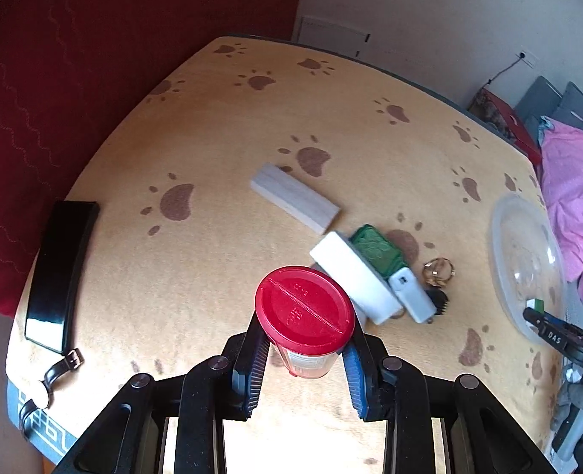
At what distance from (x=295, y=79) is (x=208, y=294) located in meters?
0.34

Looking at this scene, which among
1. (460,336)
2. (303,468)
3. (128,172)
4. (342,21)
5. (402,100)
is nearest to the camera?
(303,468)

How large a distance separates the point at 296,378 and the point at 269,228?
140 mm

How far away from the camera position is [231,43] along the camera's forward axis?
0.41 m

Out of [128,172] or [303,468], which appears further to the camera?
[128,172]

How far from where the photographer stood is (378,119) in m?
0.35

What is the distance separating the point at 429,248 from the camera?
0.27 metres

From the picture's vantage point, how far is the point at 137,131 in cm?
28.6

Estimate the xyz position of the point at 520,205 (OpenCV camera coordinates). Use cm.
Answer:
(41.3, -6.2, 34.1)

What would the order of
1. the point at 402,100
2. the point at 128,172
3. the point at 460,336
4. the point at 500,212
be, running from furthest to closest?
1. the point at 402,100
2. the point at 500,212
3. the point at 128,172
4. the point at 460,336

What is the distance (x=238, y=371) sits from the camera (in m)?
0.07

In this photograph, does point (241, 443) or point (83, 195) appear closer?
point (241, 443)

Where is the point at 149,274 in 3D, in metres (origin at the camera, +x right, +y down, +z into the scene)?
(-0.131, 0.033, 0.217)

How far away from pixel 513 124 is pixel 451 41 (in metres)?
0.60

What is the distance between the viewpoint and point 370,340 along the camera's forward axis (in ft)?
0.29

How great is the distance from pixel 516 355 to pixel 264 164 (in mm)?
407

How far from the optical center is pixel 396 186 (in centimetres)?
29.8

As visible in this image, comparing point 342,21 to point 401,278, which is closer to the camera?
point 401,278

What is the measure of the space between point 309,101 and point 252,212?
0.20 metres

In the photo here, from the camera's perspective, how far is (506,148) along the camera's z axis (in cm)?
41.4

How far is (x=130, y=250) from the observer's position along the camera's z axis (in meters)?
0.22

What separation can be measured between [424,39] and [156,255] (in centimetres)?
171.0

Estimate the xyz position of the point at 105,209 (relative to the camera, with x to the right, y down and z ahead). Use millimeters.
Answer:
(-205, -31, 235)
